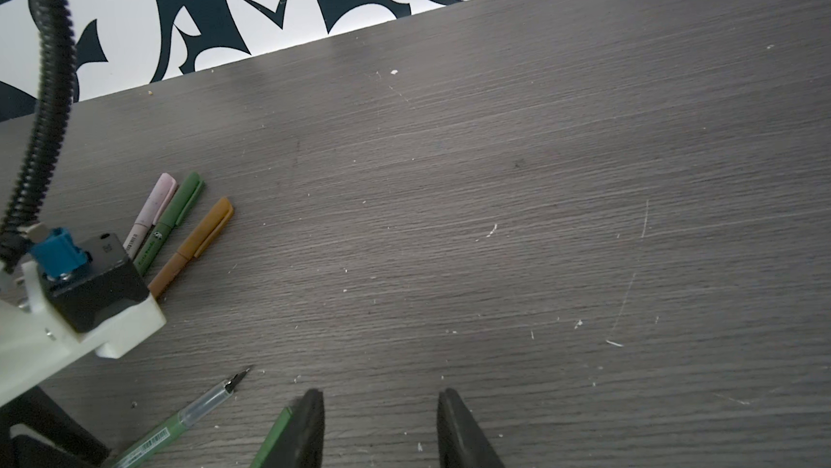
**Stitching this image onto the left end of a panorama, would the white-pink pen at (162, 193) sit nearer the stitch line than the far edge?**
no

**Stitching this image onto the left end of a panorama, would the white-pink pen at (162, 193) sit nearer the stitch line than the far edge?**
no

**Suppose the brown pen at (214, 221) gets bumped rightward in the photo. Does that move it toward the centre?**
yes

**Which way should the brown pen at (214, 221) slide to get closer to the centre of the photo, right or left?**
right

